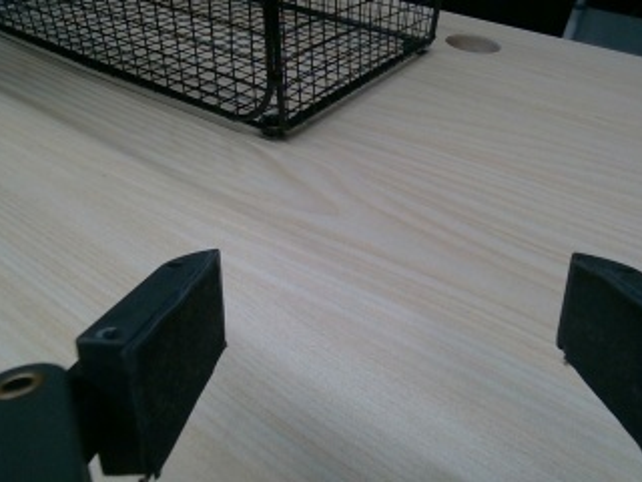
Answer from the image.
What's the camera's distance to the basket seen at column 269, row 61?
Roughly 8.3 in from the viewpoint.

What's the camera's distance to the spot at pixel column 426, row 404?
Roughly 5.1 in from the viewpoint.

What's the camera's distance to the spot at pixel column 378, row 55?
Roughly 13.2 in from the viewpoint.

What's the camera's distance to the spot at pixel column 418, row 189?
Roughly 8.4 in from the viewpoint.

